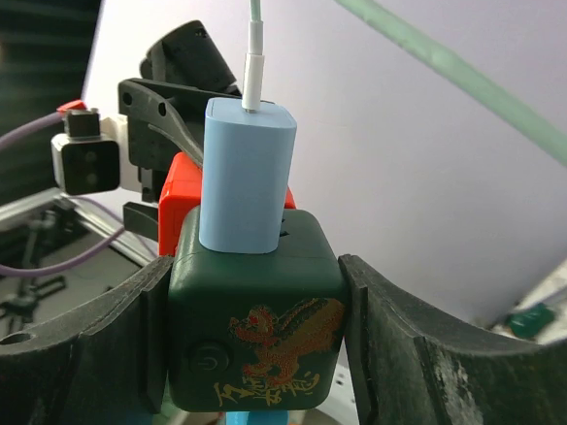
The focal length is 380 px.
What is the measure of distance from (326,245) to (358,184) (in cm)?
56.9

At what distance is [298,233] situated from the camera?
135 millimetres

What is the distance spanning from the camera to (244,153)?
0.110 metres

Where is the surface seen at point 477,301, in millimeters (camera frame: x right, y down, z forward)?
(351, 161, 693)

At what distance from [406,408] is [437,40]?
23.93 inches

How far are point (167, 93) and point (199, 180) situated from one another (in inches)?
3.40

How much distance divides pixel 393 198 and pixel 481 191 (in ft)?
0.452

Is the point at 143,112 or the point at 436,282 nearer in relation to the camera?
the point at 143,112

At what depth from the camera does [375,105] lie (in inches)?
24.61

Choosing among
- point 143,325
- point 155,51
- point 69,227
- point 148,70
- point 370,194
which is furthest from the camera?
point 69,227

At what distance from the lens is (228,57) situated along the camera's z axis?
67.7cm

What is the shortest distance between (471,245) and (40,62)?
301.9cm

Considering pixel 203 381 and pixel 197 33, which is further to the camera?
pixel 197 33

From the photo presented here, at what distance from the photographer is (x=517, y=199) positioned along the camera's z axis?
60.8cm

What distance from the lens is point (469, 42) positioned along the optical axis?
55.2cm

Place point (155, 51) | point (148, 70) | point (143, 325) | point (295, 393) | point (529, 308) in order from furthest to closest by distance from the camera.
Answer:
point (529, 308) → point (148, 70) → point (155, 51) → point (295, 393) → point (143, 325)

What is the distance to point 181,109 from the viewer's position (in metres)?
0.239

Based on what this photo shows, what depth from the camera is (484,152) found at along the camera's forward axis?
23.57 inches

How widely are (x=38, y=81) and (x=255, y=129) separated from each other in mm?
3225

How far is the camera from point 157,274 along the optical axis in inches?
4.63

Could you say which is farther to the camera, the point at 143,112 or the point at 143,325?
the point at 143,112

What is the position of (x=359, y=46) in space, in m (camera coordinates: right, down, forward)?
(0.120, -0.262, 0.600)

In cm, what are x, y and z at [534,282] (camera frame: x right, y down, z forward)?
(42.4, 11.9, 64.5)
